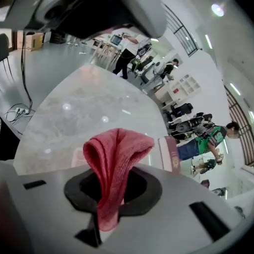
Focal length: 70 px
Quick one: depth of the spot at x=132, y=98? I need it in meters.
0.411
What distance separates the spot at x=94, y=87 from the spot at x=173, y=114? I need it in meters.
3.564
Need depth of the spot at x=157, y=94 from the camera. I need it in meters.
3.500
how far the spot at x=132, y=110 from the spot at x=51, y=103
I need it in meters.
0.322
Along the viewing direction, how far away is the spot at x=94, y=87? I need it in meters.
0.264
Is the spot at x=132, y=110 more than 0.5m from where the picture was taken?
No
How much distance lies between the spot at x=132, y=98 and the spot at x=153, y=137, point to point? I need it in meters.
0.243
What's the camera depth reading for the spot at x=153, y=137? I need it in meters.
0.391
